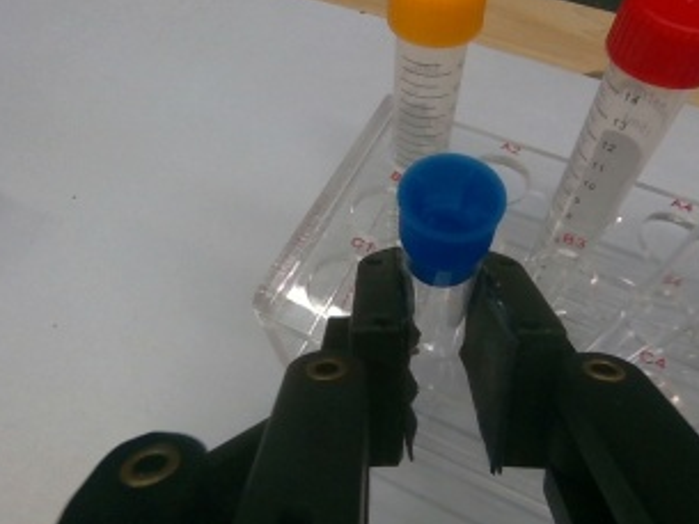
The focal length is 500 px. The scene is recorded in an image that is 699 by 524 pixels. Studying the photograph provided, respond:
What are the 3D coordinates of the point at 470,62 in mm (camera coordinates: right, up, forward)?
(66, 109, 267)

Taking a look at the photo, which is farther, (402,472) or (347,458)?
(402,472)

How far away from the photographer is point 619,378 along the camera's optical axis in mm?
66

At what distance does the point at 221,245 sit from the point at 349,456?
0.171 m

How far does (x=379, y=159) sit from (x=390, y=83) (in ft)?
0.454

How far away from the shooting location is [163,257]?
0.699 feet

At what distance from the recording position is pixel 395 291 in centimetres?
8.3

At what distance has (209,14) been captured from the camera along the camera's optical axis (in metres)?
0.300

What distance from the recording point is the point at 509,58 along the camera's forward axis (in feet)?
0.878

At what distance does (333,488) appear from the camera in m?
0.050

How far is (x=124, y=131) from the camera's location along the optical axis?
0.252 m

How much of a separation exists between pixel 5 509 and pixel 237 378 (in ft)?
0.263

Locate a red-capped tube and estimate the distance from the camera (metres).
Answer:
[645,88], 0.089 metres

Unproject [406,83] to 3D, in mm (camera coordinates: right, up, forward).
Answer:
(14, 42, 118)

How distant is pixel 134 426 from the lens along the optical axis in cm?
17.7

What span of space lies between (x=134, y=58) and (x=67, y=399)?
189 millimetres

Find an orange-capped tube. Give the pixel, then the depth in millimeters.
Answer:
[429,60], 108 millimeters

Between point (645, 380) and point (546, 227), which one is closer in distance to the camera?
point (645, 380)

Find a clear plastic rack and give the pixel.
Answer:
(296, 291)

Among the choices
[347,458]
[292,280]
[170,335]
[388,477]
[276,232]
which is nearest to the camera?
[347,458]

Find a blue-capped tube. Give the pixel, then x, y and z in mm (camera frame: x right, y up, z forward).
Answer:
(452, 213), at (14, 6, 66)
